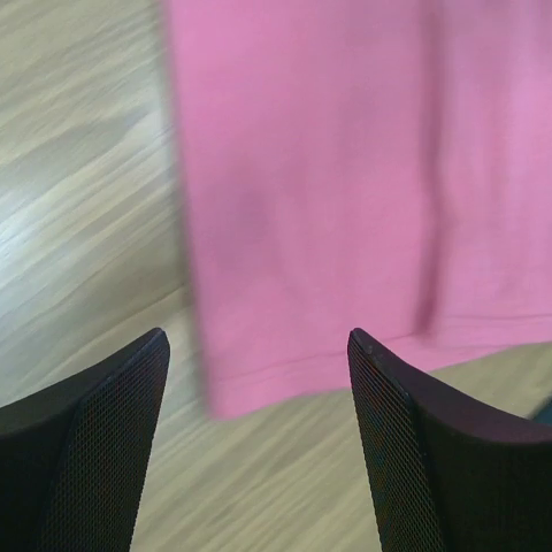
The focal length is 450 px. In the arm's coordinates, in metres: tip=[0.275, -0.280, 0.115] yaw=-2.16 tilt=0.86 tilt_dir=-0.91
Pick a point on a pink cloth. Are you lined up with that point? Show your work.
Pink cloth: pixel (377, 146)
Spot straight below the gripper: (201, 304)
Error right in the image ≈ 0.105 m
Error up in the image ≈ 0.089 m
Image right, in the arm's axes = (cos(yaw), sin(yaw)) = (cos(-2.16), sin(-2.16)) = (-0.556, -0.831)
Image up, in the arm's axes = (-sin(yaw), cos(yaw)) = (0.831, -0.556)
Move = error right · image right + error up · image up = 0.105 · (-0.556, -0.831) + 0.089 · (0.831, -0.556) = (0.016, -0.137) m
New position = tip + move = (0.275, -0.280) + (0.016, -0.137) = (0.291, -0.417) m
Distance to move = √(0.016² + (-0.137)²) = 0.138 m
Lined up (within 0.02 m)? 0.138 ≥ 0.02, so no
